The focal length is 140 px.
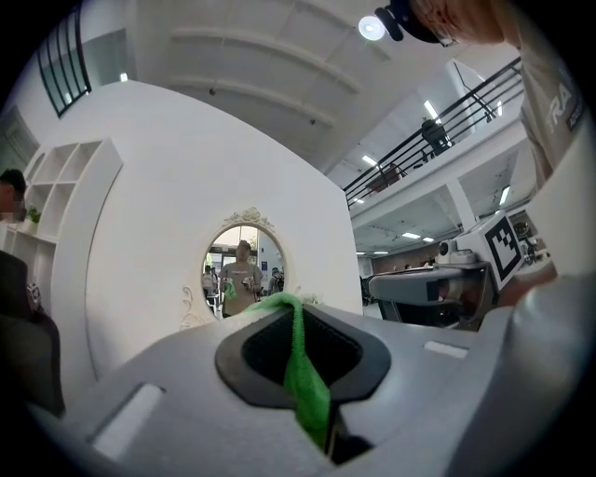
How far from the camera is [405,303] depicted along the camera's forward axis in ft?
0.392

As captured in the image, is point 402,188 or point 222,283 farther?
point 402,188

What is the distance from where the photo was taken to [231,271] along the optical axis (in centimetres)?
71.9

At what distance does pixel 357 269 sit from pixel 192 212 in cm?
130.3

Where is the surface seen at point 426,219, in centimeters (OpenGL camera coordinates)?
(392.2, 48.0, -336.9)

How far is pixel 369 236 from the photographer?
4.416m

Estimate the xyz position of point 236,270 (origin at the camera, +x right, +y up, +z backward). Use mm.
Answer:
(-340, -198, -734)

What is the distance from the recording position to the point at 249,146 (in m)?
1.012

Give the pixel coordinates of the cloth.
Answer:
(304, 374)

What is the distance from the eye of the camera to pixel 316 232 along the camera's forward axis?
1051mm

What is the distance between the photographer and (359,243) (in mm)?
5056

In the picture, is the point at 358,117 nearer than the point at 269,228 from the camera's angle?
No

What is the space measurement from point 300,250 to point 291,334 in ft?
2.746

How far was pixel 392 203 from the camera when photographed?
259.2 cm

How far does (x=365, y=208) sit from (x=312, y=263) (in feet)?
9.437

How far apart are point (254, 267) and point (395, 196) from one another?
3041 mm

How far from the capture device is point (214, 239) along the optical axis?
70.7cm

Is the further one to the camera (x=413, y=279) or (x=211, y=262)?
(x=211, y=262)
